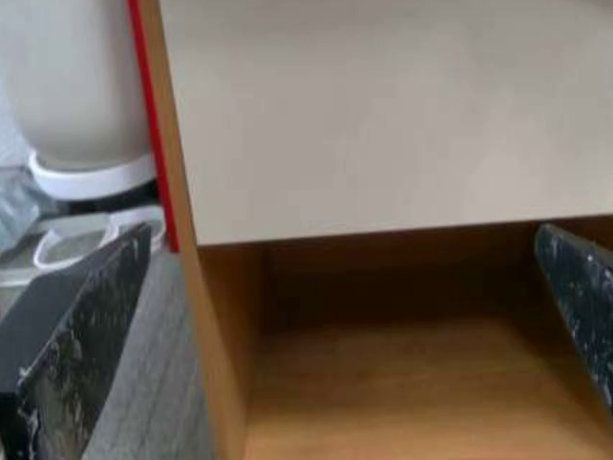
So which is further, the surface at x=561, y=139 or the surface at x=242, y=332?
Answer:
the surface at x=242, y=332
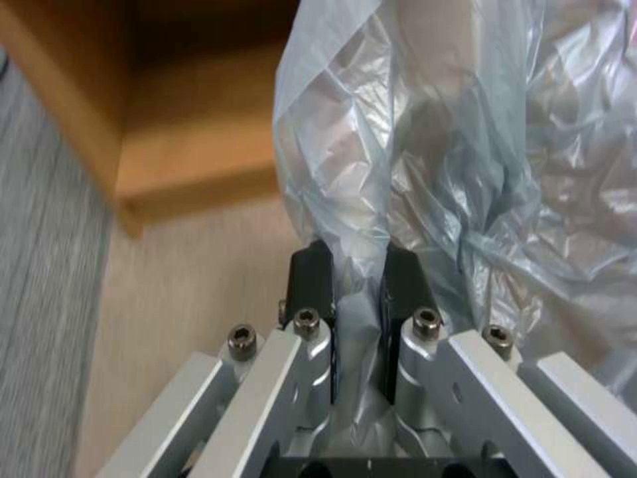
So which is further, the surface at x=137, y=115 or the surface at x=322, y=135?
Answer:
the surface at x=137, y=115
